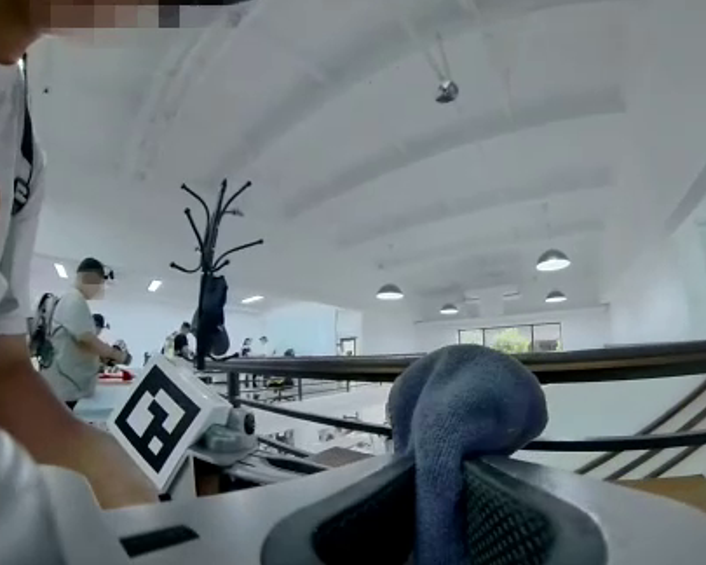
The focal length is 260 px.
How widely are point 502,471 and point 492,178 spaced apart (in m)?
4.622

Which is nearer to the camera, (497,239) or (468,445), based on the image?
(468,445)

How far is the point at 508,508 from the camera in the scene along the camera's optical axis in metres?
0.053

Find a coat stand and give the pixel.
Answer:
(215, 264)

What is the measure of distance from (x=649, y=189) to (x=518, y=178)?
2.012 m

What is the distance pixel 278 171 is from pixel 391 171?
1.750 m

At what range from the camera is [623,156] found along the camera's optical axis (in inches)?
91.36

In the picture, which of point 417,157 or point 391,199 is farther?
point 391,199

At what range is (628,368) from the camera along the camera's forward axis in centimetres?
35.2

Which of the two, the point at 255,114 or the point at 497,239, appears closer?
the point at 255,114

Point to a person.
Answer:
(86, 332)

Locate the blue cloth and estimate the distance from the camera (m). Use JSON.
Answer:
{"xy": [462, 412], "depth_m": 0.087}

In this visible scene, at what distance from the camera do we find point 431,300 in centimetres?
675.4

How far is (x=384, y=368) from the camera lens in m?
0.809

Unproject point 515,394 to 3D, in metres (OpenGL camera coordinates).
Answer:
(0.063, -0.045, -0.085)

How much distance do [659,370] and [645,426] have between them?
1793mm

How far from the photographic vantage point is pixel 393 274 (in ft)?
22.026

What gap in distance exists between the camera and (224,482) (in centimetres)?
15.0

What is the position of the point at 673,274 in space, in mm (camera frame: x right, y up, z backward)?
(3821, 291, -1717)

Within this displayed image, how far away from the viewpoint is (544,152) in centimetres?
305.1
